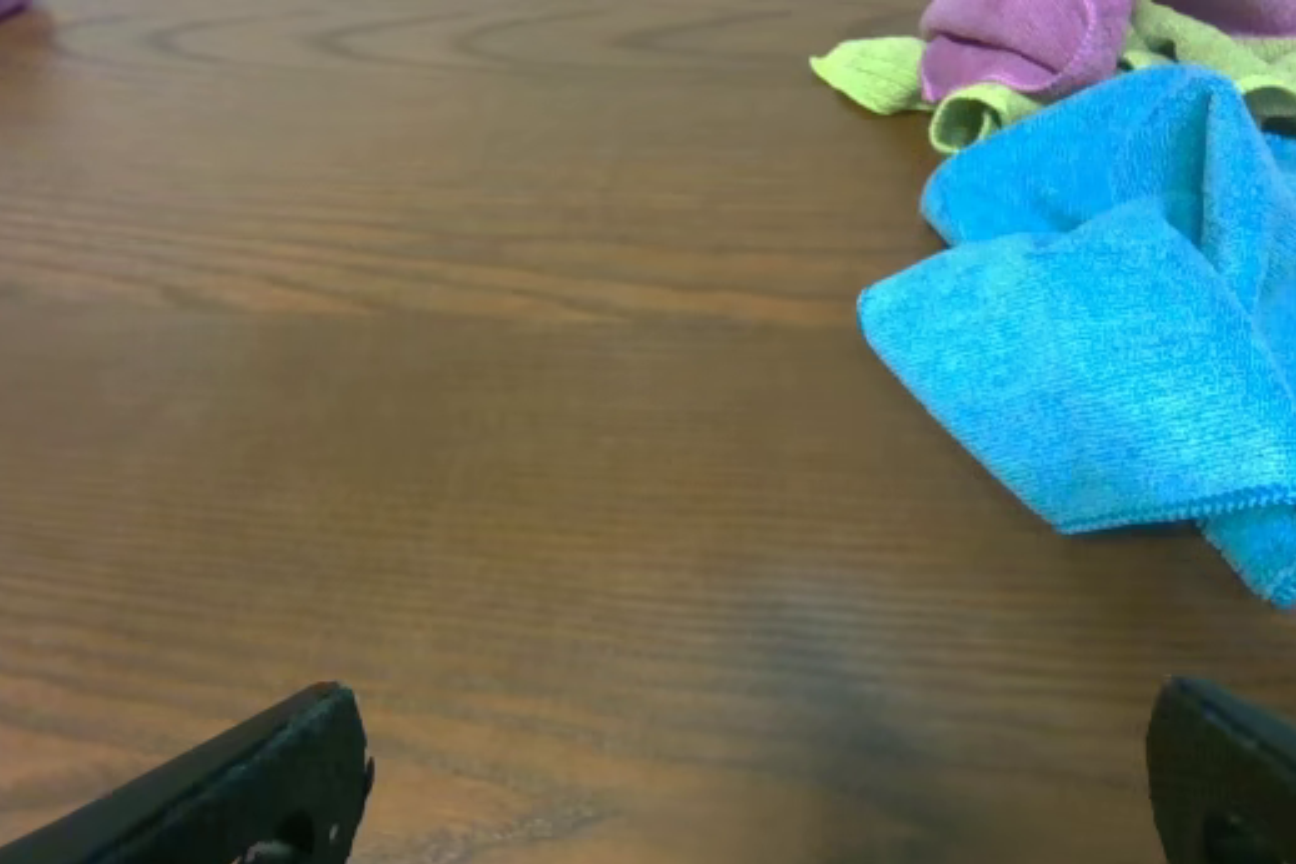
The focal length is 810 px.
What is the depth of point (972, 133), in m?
0.347
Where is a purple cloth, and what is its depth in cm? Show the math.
Pixel: (1032, 46)
Opposite edges: (927, 51), (1119, 51)
Size in pixels = 1119 - 927 = 192 px
True size: about 8.3 cm
Distance from the camera = focal length * true size / size in pixels = 810 * 8.3 / 192 = 35.0 cm
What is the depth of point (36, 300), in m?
0.349
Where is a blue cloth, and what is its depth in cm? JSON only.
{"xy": [1132, 340], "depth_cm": 23.4}
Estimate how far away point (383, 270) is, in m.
0.350
